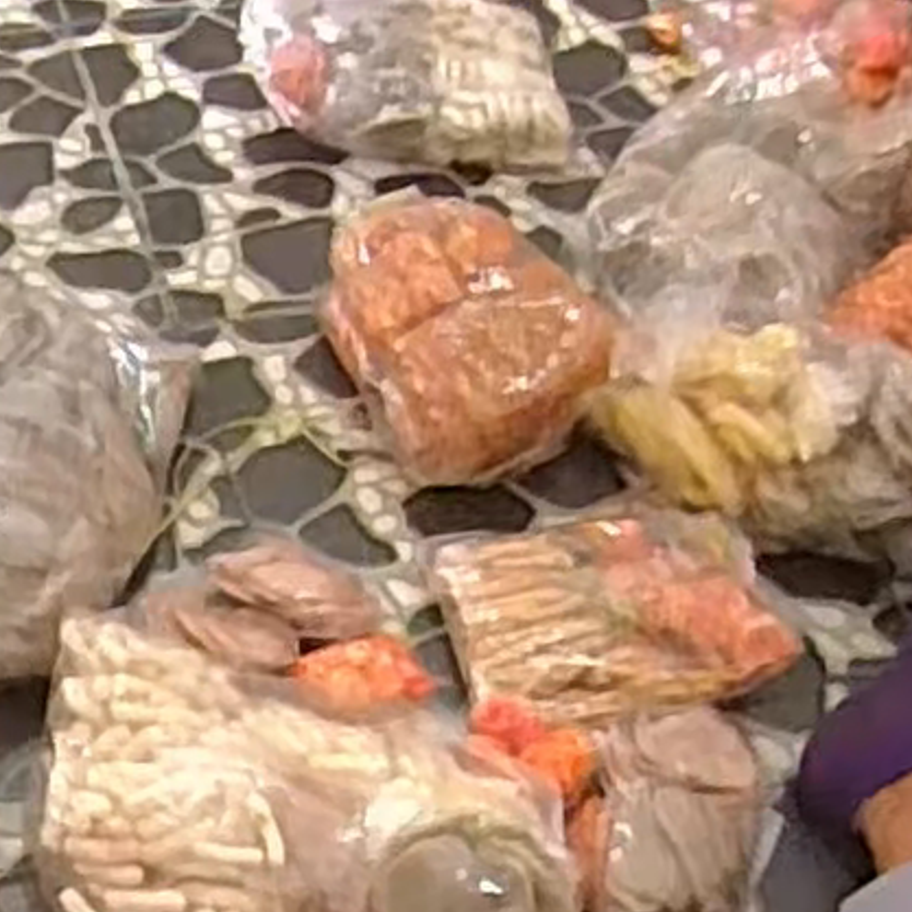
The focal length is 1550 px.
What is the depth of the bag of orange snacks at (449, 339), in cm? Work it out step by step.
Edges: (323, 331), (614, 331)
Real size ≈ 20.5 cm
Size in the image = 614 − 323 = 291 px
Distance from the camera = focal length × real size / size in the image = 1550 × 20.5 / 291 = 109.2 cm
